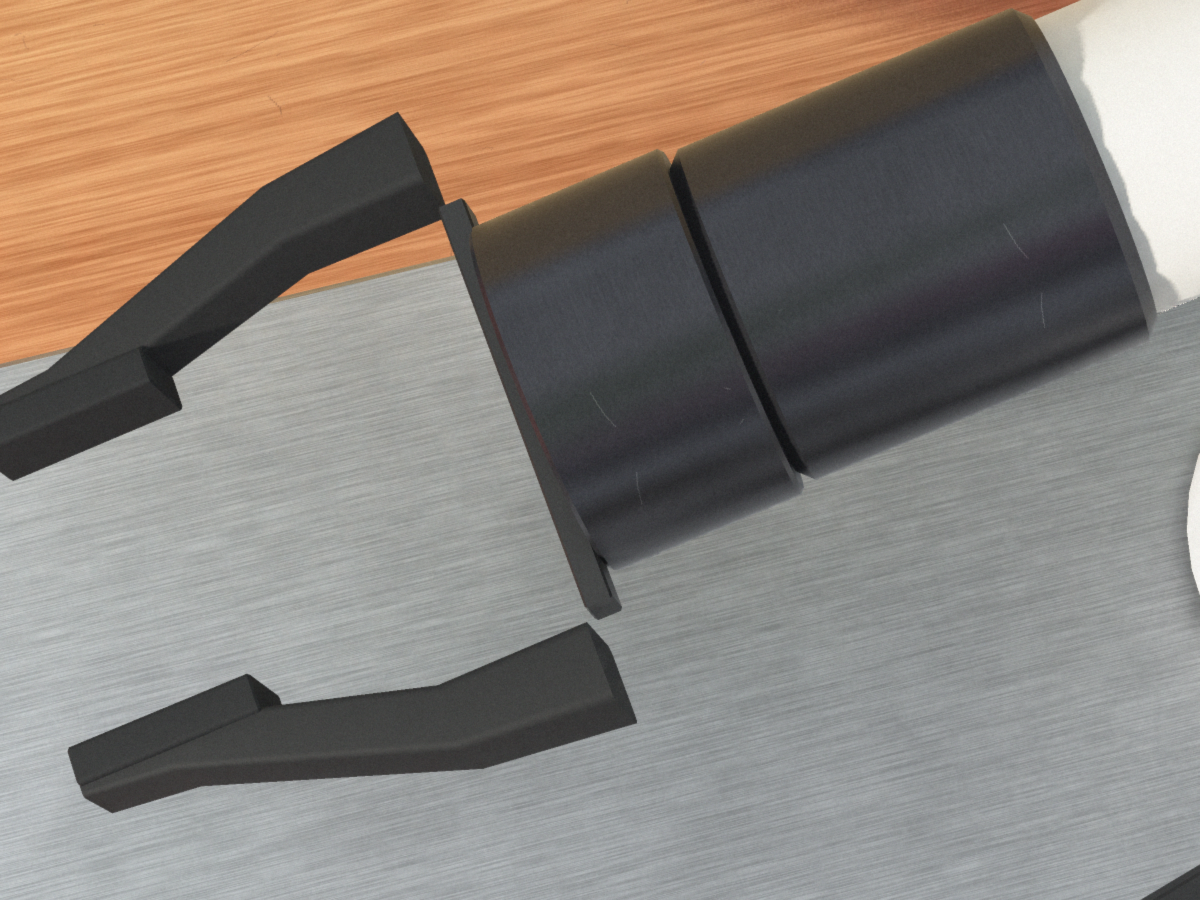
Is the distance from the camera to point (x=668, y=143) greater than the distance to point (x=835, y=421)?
Yes
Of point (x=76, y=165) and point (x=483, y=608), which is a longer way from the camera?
Point (x=76, y=165)
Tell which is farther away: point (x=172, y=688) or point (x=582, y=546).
Point (x=172, y=688)
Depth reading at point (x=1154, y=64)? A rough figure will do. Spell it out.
Twenty-six inches
